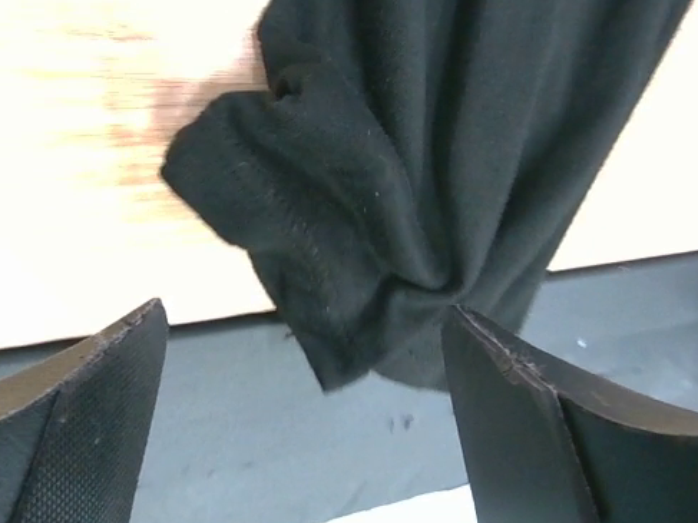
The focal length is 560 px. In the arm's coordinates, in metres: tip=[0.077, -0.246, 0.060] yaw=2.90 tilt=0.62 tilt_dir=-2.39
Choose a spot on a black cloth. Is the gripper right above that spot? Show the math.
Black cloth: pixel (460, 55)
Where the gripper would land: (259, 260)
Gap right in the picture ≈ 0.069 m
Gap up in the picture ≈ 0.065 m
Picture right, in the arm's axes = (cos(yaw), sin(yaw)) = (cos(2.90), sin(2.90)) = (-0.971, 0.239)
Picture up, in the arm's axes = (-sin(yaw), cos(yaw)) = (-0.239, -0.971)
Move = gap right × picture right + gap up × picture up = 0.069 × (-0.971, 0.239) + 0.065 × (-0.239, -0.971) = (-0.083, -0.047) m
Goal = tip + move = (0.077, -0.246) + (-0.083, -0.047) = (-0.006, -0.293) m
Length of the move = √((-0.083)² + (-0.047)²) = 0.095 m
Lined up (within 0.02 m)? 0.095 ≥ 0.02, so no
